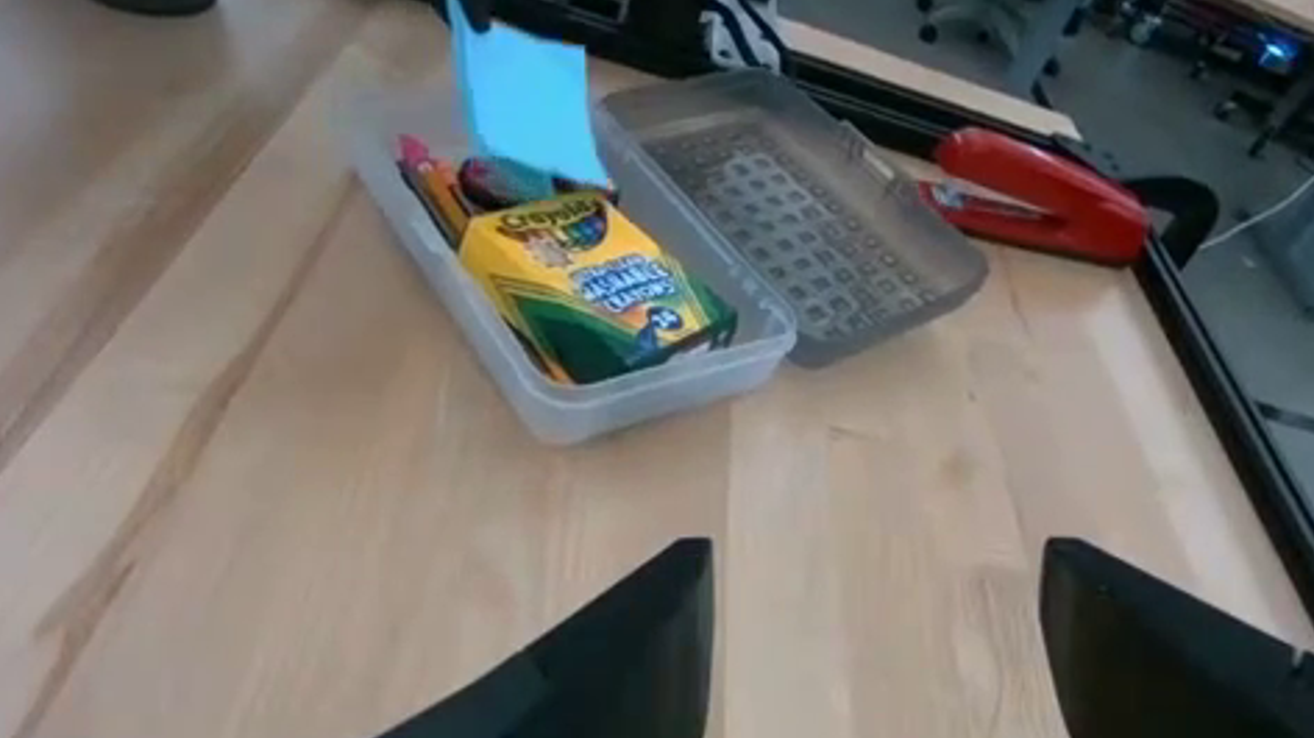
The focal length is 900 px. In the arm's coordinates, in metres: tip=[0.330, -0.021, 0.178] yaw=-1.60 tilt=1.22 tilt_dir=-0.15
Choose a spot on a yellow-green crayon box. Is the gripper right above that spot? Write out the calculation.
Yellow-green crayon box: pixel (602, 302)
Going straight down, the gripper lands: below the picture
Error right in the picture ≈ -0.044 m
Error up in the picture ≈ 0.235 m
Picture right, in the arm's axes = (cos(yaw), sin(yaw)) = (cos(-1.60), sin(-1.60)) = (-0.029, -1.000)
Picture up, in the arm's axes = (-sin(yaw), cos(yaw)) = (1.000, -0.029)
Move = error right · picture right + error up · picture up = -0.044 · (-0.029, -1.000) + 0.235 · (1.000, -0.029) = (0.236, 0.037) m
Goal = tip + move = (0.330, -0.021) + (0.236, 0.037) = (0.566, 0.016) m
Length of the move = √(0.236² + 0.037²) = 0.239 m
Lined up (within 0.02 m)? 0.239 ≥ 0.02, so no
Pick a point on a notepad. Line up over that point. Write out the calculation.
Notepad: pixel (521, 73)
Going straight down, the gripper lands: below the picture
Error right in the picture ≈ -0.101 m
Error up in the picture ≈ 0.322 m
Picture right, in the arm's axes = (cos(yaw), sin(yaw)) = (cos(-1.60), sin(-1.60)) = (-0.029, -1.000)
Picture up, in the arm's axes = (-sin(yaw), cos(yaw)) = (1.000, -0.029)
Move = error right · picture right + error up · picture up = -0.101 · (-0.029, -1.000) + 0.322 · (1.000, -0.029) = (0.325, 0.092) m
Goal = tip + move = (0.330, -0.021) + (0.325, 0.092) = (0.655, 0.071) m
Length of the move = √(0.325² + 0.092²) = 0.338 m
Lined up before the move (within 0.02 m)? 0.338 ≥ 0.02, so no
